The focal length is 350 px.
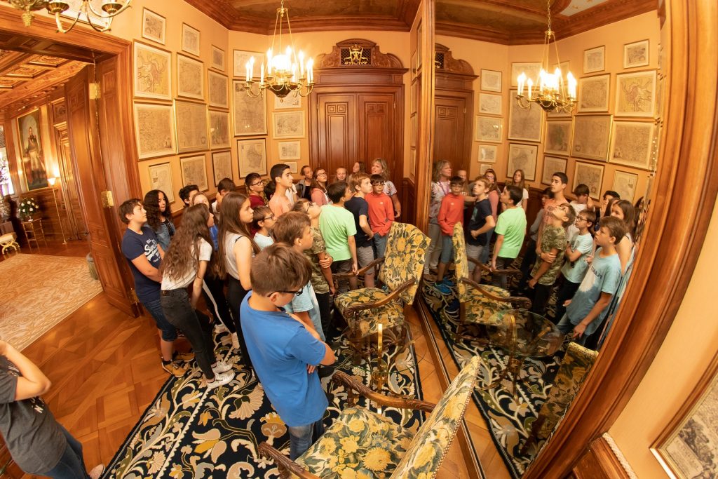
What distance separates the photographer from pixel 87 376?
3.15 m

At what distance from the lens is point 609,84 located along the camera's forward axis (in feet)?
5.85

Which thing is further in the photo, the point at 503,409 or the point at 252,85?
the point at 252,85

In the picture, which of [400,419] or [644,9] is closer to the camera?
[644,9]

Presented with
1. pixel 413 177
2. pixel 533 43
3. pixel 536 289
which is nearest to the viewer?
pixel 533 43

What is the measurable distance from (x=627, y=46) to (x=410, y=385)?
8.65ft

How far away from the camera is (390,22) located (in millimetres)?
6047

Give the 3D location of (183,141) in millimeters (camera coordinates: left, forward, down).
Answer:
(2295, 4527, -1283)

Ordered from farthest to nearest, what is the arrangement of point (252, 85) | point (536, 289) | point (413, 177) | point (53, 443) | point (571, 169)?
point (252, 85) > point (413, 177) > point (536, 289) > point (571, 169) > point (53, 443)

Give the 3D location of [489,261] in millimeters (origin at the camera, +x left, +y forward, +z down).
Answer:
(-1733, 4617, 299)

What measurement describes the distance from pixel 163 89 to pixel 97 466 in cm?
376

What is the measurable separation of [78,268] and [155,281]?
469cm

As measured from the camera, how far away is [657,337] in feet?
3.32

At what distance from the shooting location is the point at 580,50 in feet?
6.80

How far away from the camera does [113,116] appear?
3.65 meters

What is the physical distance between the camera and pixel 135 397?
113 inches

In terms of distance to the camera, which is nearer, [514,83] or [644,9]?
[644,9]

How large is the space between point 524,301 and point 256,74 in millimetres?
5601

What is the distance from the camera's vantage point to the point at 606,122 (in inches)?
73.2

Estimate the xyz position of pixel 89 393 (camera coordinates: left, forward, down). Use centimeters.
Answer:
(230, 295, 131)

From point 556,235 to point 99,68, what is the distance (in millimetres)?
4915

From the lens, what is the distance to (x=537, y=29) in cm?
272

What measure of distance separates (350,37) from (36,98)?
779 centimetres
